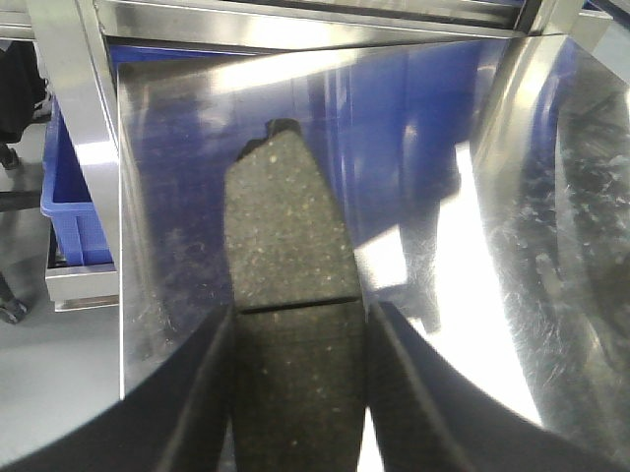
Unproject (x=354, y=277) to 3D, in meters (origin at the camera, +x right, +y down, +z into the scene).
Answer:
(0.012, 0.015, 0.116)

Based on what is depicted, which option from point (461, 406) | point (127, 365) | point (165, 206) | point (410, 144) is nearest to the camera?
point (461, 406)

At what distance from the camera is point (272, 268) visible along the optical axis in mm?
114

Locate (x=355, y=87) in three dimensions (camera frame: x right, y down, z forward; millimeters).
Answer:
(60, -146, 558)

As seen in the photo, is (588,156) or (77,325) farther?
(77,325)

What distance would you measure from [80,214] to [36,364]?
0.569 m

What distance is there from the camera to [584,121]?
1.764 ft

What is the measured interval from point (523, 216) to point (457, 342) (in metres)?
0.153

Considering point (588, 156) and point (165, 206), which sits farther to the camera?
point (588, 156)

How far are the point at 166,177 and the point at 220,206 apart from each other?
63 mm

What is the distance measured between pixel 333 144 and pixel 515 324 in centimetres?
23.5

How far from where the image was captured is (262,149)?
134 mm

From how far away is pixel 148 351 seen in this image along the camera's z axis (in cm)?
31.5

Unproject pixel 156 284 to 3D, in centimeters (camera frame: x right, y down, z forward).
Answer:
(-10.7, 5.2, 35.1)

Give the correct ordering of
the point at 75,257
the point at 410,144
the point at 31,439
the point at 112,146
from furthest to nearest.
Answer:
the point at 31,439, the point at 75,257, the point at 112,146, the point at 410,144

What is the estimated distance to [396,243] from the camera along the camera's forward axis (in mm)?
390

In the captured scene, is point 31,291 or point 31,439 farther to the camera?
point 31,291

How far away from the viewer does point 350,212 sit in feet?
1.351

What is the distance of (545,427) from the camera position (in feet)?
0.960

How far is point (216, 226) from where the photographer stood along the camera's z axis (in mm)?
392

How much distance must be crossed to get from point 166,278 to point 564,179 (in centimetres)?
37.2

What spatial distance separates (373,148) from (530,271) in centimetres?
18.5

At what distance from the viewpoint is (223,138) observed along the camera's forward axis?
1.556 feet
